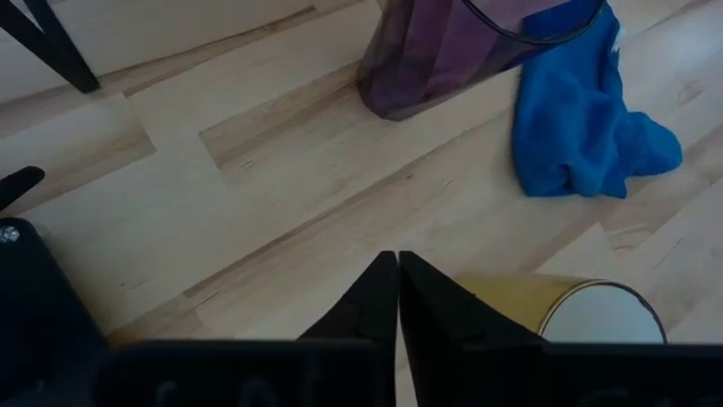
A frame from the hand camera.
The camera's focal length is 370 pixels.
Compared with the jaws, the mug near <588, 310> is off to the right.
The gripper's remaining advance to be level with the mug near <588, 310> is seven centimetres.
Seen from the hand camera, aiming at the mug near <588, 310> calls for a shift down.
